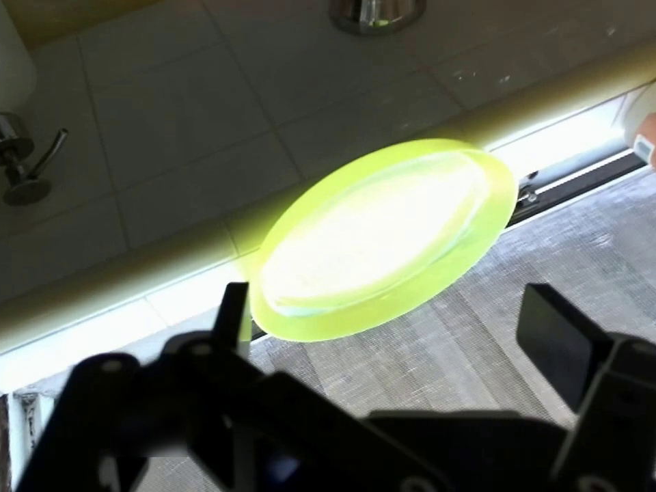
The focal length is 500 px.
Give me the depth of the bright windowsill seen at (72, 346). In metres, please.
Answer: roughly 0.294 m
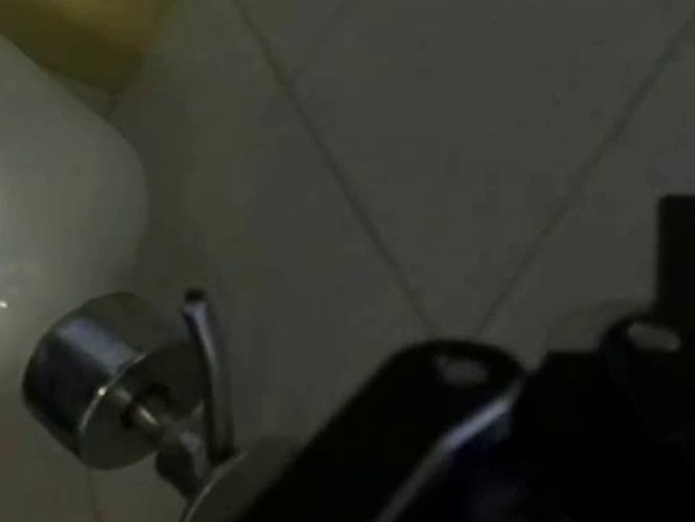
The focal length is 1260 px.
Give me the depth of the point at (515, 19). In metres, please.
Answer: roughly 0.250 m
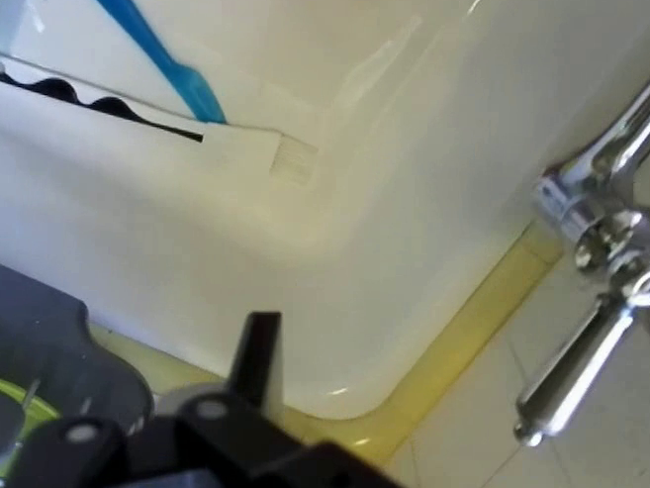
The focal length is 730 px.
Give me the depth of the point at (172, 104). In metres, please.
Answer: roughly 0.561 m
